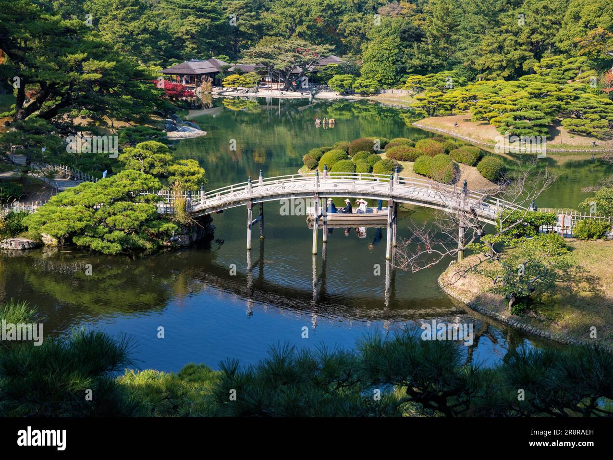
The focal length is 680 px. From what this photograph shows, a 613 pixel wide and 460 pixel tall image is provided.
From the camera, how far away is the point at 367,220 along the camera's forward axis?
33473 millimetres

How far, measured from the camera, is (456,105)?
71.0m

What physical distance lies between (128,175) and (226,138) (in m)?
30.7

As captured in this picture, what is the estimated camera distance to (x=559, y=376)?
10154 mm

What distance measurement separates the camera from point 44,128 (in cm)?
3639

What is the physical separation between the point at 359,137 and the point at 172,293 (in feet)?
121

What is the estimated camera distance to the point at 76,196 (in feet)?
107

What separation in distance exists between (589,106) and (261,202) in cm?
3836

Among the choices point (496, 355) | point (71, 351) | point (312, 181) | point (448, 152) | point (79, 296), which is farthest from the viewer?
point (448, 152)

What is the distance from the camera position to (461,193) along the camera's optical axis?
99.9 feet

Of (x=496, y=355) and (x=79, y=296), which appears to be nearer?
(x=496, y=355)

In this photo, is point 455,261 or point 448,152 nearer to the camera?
point 455,261

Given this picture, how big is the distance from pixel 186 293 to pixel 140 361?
274 inches

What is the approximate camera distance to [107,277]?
2994cm

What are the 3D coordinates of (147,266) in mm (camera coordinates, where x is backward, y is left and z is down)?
(-31412, 7320, 1661)

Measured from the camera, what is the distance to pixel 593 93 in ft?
201

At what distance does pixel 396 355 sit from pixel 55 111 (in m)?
35.4

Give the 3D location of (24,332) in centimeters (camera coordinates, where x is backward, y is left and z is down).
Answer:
(-1410, 584, 213)

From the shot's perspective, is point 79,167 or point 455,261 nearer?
point 455,261

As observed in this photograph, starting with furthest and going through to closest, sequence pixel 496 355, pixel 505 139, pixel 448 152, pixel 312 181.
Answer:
pixel 505 139 > pixel 448 152 > pixel 312 181 > pixel 496 355

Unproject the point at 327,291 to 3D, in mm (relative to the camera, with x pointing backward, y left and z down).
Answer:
(-28876, -906, 2605)

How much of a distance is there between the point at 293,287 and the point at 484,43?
57.8 meters

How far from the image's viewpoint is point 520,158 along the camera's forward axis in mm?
56306
